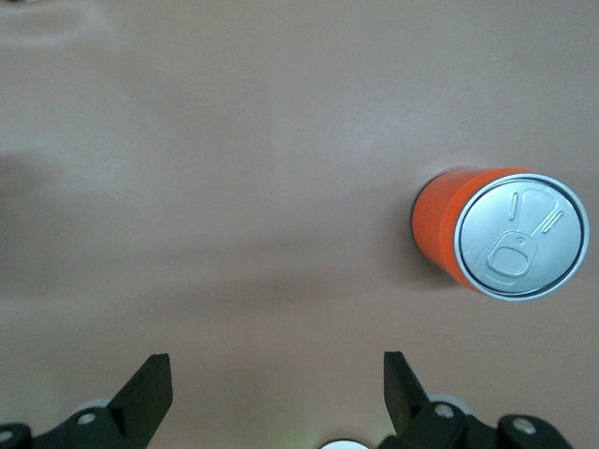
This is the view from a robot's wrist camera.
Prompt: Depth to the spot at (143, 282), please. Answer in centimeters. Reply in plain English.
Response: The spot at (143, 282) lies at roughly 71.8 cm from the camera.

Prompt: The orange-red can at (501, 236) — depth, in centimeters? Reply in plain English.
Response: In this image, the depth of the orange-red can at (501, 236) is roughly 45.1 cm.

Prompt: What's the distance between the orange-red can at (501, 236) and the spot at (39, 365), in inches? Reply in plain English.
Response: Going straight from the orange-red can at (501, 236) to the spot at (39, 365) covers 36.0 in.

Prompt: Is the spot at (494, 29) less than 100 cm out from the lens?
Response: Yes.

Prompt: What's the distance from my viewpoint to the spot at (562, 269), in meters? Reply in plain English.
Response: From where the picture was taken, the spot at (562, 269) is about 0.452 m away.

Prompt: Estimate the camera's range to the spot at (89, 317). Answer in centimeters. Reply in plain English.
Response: The z-distance from the camera to the spot at (89, 317) is 73.9 cm.

